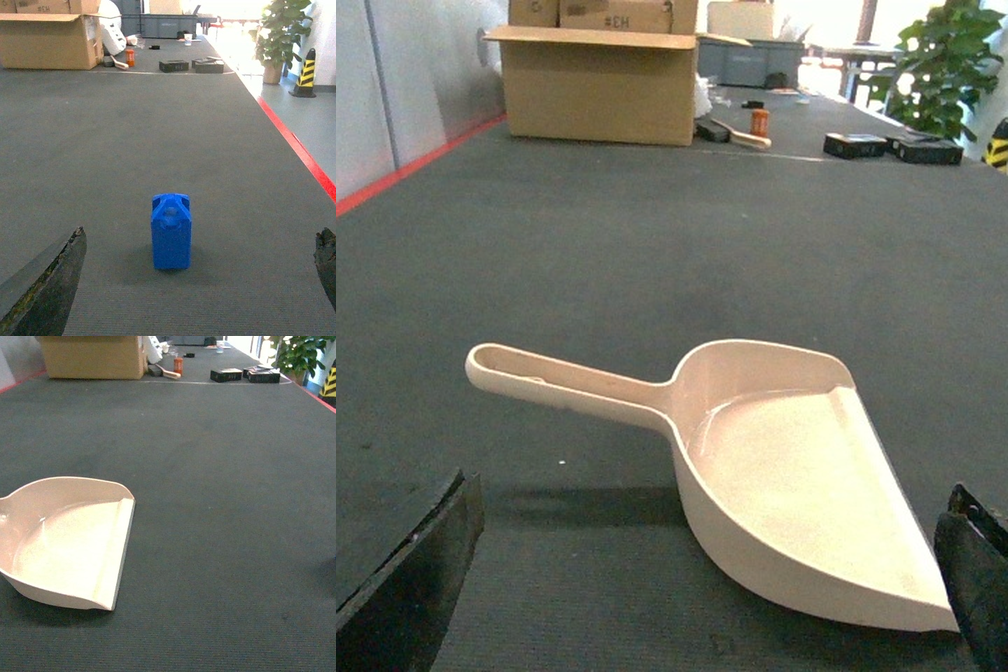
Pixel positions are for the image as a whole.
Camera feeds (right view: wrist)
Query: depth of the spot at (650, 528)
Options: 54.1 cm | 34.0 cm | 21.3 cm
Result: 34.0 cm
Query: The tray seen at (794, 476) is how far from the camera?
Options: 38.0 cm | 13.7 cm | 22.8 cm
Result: 38.0 cm
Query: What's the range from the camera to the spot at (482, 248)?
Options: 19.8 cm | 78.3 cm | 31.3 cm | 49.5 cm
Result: 78.3 cm
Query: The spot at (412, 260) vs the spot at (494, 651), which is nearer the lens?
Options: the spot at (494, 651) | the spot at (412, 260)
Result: the spot at (494, 651)
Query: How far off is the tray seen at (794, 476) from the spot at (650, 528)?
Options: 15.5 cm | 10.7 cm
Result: 10.7 cm
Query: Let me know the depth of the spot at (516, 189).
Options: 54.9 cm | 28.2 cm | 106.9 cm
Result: 106.9 cm
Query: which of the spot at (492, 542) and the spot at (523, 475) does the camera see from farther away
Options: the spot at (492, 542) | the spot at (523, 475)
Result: the spot at (523, 475)
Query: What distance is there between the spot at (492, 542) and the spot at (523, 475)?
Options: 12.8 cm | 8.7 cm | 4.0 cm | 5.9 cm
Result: 5.9 cm
